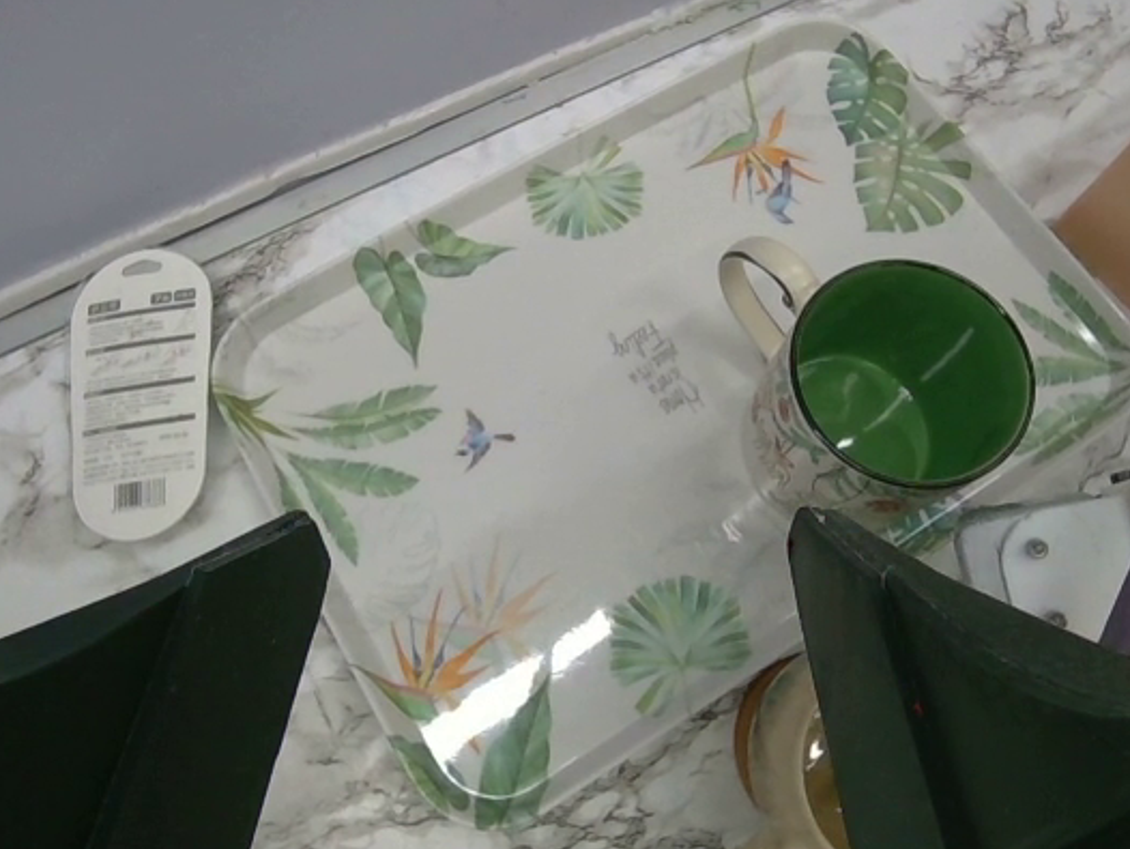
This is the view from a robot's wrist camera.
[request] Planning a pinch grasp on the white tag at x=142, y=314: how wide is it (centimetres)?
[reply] 7.5
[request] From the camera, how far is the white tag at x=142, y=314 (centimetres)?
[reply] 46.5
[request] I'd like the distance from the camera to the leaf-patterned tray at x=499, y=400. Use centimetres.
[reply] 46.0
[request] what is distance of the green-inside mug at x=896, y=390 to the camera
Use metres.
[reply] 0.447
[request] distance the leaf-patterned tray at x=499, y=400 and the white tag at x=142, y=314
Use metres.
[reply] 0.205
